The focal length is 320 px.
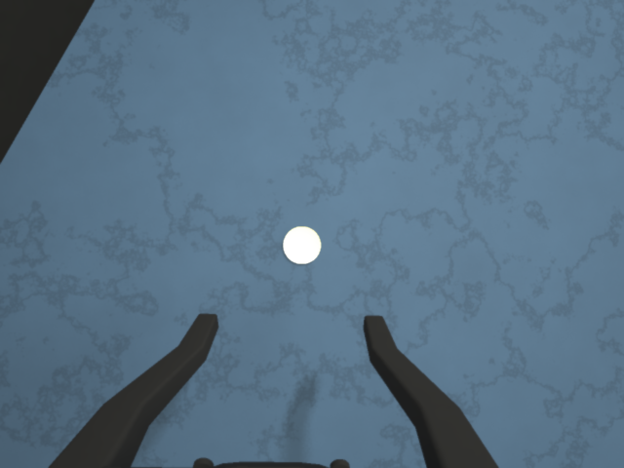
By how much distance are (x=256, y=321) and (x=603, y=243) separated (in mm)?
244

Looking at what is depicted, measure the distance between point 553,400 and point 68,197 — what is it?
0.344m

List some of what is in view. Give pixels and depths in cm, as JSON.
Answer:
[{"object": "coin", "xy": [301, 245], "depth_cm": 21.1}]

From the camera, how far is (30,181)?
206mm

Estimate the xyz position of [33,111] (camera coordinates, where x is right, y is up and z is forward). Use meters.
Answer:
(-0.181, 0.080, 0.210)

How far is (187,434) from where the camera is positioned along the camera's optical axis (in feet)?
0.658

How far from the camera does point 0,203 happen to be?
205mm

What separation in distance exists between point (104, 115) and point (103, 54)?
42 mm

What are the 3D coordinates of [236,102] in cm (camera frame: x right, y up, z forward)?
(-5.1, 8.8, 21.8)

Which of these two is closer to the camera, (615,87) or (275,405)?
(275,405)

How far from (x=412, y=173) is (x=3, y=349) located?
283 millimetres

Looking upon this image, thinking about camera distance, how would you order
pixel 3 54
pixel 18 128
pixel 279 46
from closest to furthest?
1. pixel 279 46
2. pixel 3 54
3. pixel 18 128

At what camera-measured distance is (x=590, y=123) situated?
0.231 m

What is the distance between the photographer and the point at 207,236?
0.689ft

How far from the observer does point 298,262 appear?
210mm

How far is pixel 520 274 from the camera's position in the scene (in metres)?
0.220

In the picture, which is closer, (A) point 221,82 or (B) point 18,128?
(A) point 221,82

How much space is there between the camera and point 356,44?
0.739 feet
